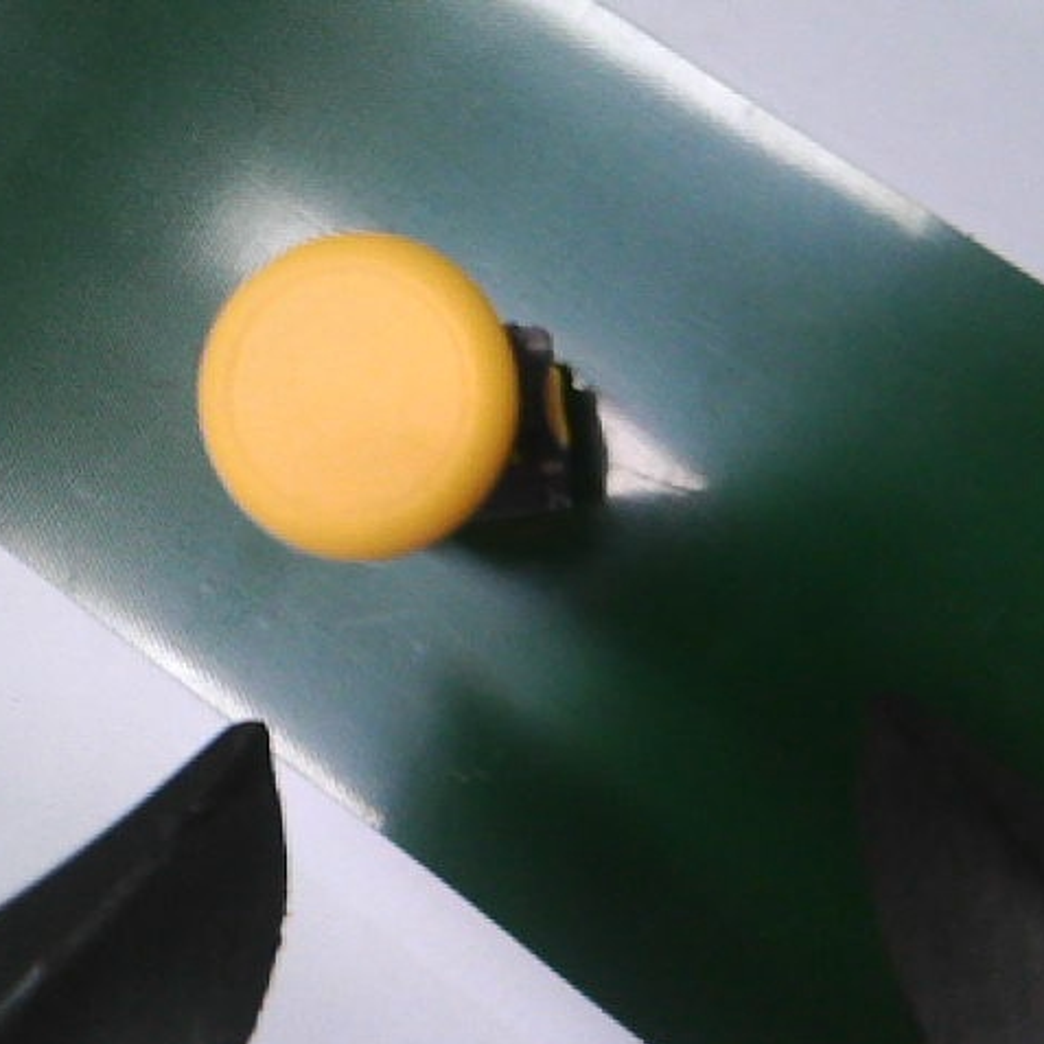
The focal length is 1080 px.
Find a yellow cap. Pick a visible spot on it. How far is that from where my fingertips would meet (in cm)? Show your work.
Where the fingertips would meet: pixel (586, 796), depth ≈ 11.7 cm
Yellow cap: pixel (360, 377), depth ≈ 12.2 cm
Forward = object depth − fingertip depth = 12.2 − 11.7 = 0.5 cm
Right of the fingertips ≈ -2.6 cm
Down from the fingertips ≈ -4.6 cm
Total distance = √(forward² + right² + down²) = √(0.5² + (-2.6)² + (-4.6)²) = 5.3 cm
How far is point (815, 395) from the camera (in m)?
0.191
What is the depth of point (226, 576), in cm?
20.2
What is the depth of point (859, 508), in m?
0.190
